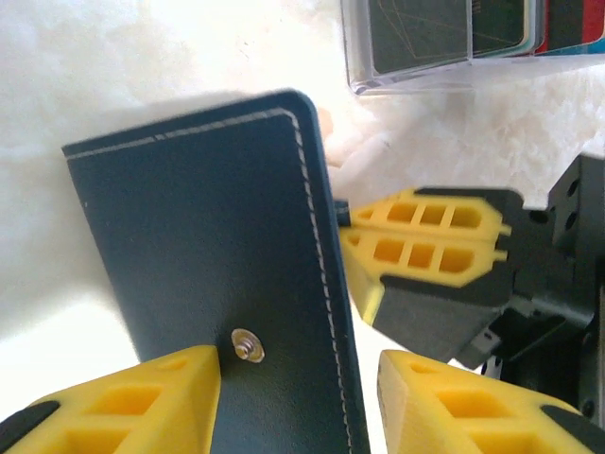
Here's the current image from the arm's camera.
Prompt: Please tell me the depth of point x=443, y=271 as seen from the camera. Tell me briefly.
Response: The depth of point x=443, y=271 is 13 cm.

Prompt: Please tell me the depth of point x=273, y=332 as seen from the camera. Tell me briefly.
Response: The depth of point x=273, y=332 is 8 cm.

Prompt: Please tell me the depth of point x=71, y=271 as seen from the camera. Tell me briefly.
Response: The depth of point x=71, y=271 is 11 cm.

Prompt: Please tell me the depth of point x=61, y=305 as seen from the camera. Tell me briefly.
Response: The depth of point x=61, y=305 is 11 cm.

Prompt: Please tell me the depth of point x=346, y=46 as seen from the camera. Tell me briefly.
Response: The depth of point x=346, y=46 is 16 cm.

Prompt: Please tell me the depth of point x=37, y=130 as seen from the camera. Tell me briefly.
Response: The depth of point x=37, y=130 is 10 cm.

